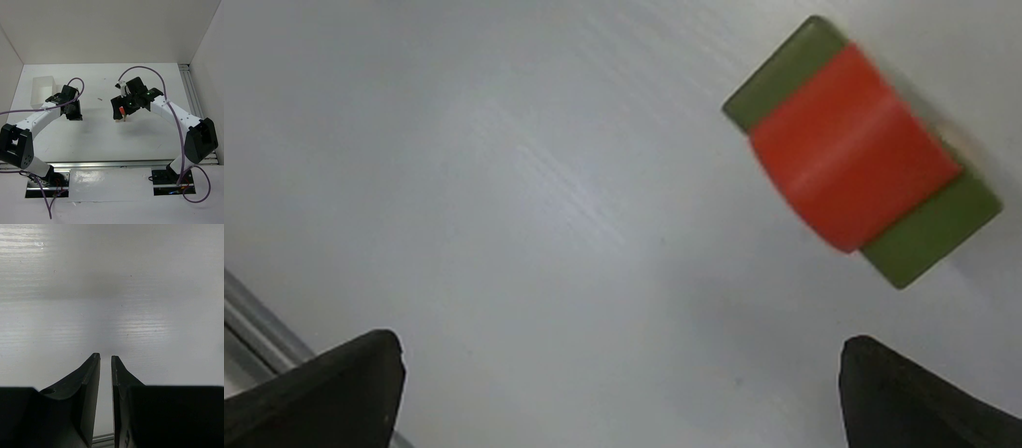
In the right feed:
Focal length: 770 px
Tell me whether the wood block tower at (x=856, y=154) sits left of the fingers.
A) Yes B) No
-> B)
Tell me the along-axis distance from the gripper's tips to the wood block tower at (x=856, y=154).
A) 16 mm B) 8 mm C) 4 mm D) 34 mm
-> D)
